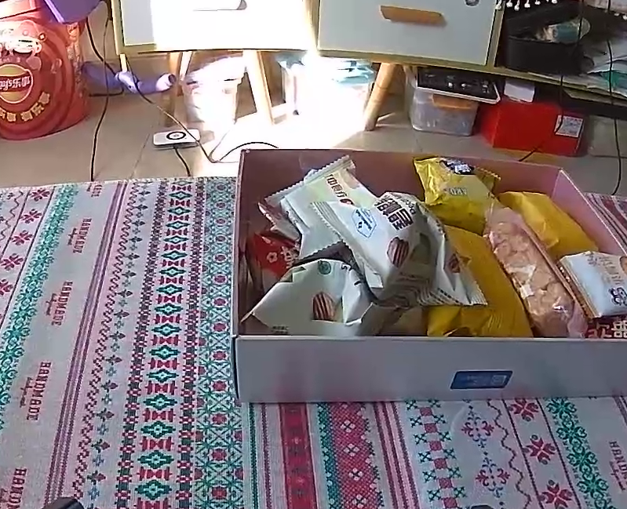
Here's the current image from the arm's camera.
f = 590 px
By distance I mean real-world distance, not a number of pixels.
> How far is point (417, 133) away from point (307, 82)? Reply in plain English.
From point (417, 133) to point (307, 82) it is 27.3 centimeters.
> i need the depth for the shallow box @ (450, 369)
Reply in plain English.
The z-distance from the camera to the shallow box @ (450, 369) is 27.8 centimeters.
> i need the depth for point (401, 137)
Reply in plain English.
Point (401, 137) lies at roughly 128.8 centimeters from the camera.
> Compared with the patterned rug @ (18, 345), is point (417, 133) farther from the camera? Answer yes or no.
yes
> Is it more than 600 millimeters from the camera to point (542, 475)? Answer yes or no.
no
